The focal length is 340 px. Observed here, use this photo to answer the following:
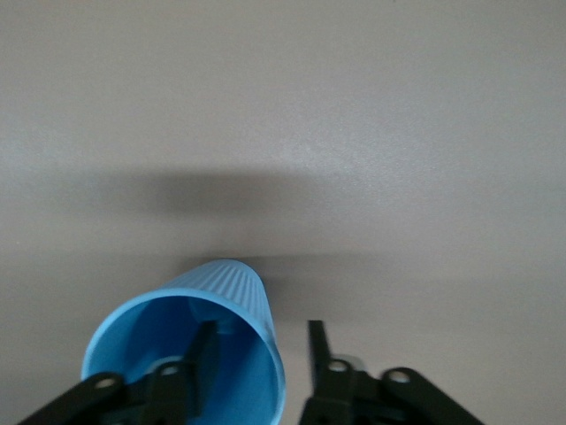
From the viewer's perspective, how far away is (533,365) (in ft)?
0.814

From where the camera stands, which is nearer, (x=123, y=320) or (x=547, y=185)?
(x=123, y=320)

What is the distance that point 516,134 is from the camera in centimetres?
22.9

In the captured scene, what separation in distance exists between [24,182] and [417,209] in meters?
0.272

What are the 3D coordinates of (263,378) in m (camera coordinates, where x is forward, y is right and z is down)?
(0.178, -0.012, 0.086)

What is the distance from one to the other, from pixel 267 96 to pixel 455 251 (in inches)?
6.60

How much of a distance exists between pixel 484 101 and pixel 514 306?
5.75 inches

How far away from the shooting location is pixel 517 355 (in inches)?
9.74

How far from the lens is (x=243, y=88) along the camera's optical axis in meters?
0.226

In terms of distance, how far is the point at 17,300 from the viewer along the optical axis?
24.3 centimetres

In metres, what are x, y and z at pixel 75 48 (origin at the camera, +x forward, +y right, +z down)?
(0.223, -0.138, -0.109)

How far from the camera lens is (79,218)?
236 mm

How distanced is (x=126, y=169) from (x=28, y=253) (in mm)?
93

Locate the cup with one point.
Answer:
[235,284]

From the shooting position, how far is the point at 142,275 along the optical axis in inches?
9.48

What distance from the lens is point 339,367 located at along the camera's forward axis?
0.376 ft

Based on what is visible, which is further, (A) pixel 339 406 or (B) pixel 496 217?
(B) pixel 496 217

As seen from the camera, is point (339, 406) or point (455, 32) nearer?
point (339, 406)
